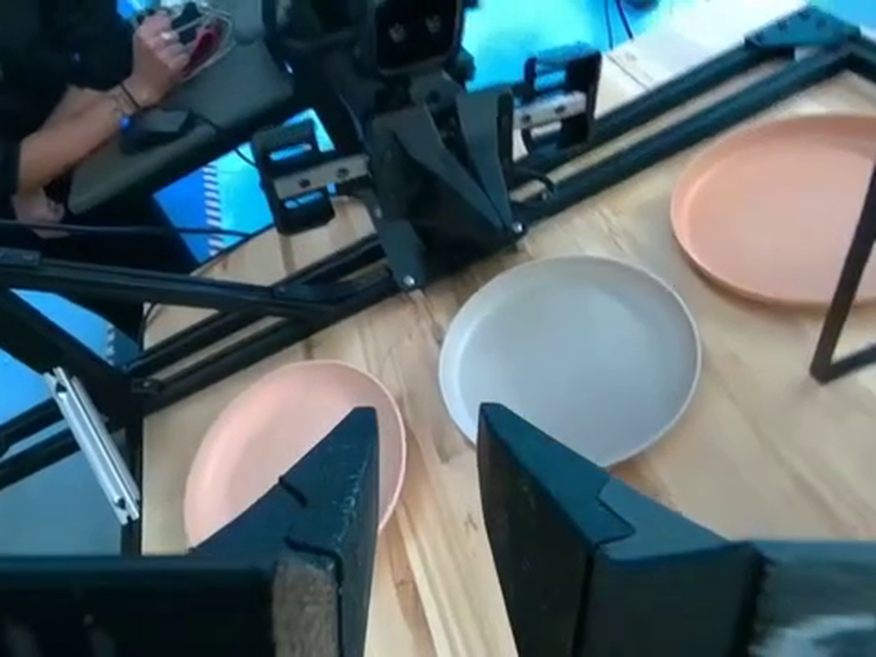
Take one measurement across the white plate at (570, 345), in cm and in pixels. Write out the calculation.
True span ≈ 18.7 cm
Edge pixels: (447, 331), (696, 380)
Span in the image = √((696 - 447)² + (380 - 331)²) = 254 px
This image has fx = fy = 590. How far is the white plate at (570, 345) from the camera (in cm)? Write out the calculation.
Distance from the camera = focal length × true span / span in the image = 590 × 18.7 / 254 = 43.4 cm
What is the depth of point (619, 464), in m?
0.397
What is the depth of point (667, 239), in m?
0.483
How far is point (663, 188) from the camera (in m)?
0.514
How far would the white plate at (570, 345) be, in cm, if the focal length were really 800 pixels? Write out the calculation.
Distance from the camera = focal length × true span / span in the image = 800 × 18.7 / 254 = 58.9 cm
